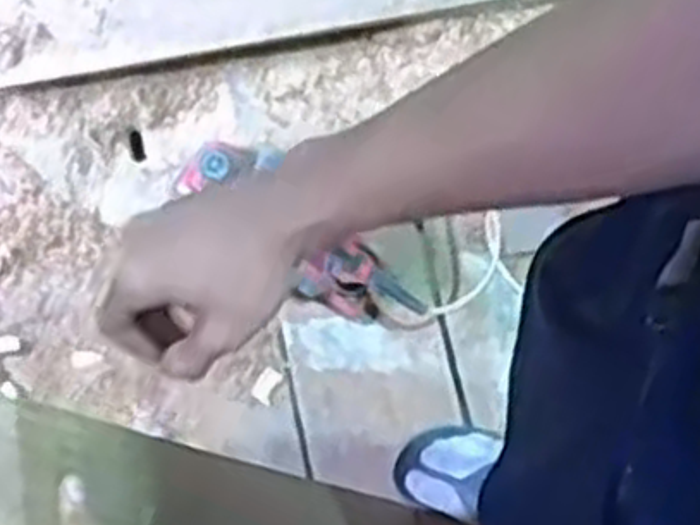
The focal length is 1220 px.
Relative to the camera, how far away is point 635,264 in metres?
0.497

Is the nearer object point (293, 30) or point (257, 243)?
point (257, 243)

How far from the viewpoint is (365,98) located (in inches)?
57.89

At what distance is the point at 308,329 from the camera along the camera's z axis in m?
1.392

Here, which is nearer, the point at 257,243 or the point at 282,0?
the point at 257,243

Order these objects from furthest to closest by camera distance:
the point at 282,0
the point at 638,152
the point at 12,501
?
the point at 282,0 > the point at 12,501 > the point at 638,152

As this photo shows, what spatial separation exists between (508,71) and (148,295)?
21.1cm

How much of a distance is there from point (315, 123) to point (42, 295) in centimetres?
37.1

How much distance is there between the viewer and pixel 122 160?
1.436 metres

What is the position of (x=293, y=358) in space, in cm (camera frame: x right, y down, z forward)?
(-6.4, 10.9, 138.7)

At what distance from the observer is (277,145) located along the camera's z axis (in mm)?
1424

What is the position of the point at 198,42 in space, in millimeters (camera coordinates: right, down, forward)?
(-174, -254, 1410)

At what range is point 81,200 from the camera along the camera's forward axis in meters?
1.420

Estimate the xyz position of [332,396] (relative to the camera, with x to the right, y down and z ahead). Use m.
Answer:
(-0.019, 0.152, 1.389)

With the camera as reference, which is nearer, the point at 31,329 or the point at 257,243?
the point at 257,243

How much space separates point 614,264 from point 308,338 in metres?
0.895

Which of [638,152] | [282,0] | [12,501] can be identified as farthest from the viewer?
[282,0]

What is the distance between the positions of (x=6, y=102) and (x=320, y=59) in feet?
1.211

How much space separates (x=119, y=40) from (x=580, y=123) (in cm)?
103.4

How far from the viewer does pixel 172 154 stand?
1445 mm

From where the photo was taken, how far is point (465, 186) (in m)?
0.486

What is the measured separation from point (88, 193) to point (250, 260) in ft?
2.971

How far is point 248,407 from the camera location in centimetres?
136.9
